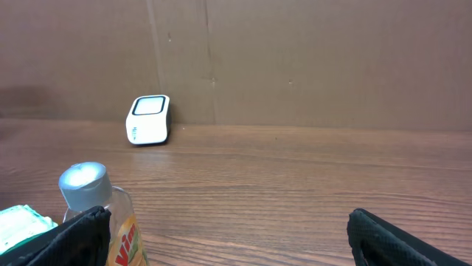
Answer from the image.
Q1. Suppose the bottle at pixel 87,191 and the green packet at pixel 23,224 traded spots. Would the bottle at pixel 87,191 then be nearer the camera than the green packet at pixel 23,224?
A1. no

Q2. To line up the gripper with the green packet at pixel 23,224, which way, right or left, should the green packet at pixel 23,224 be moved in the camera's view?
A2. right

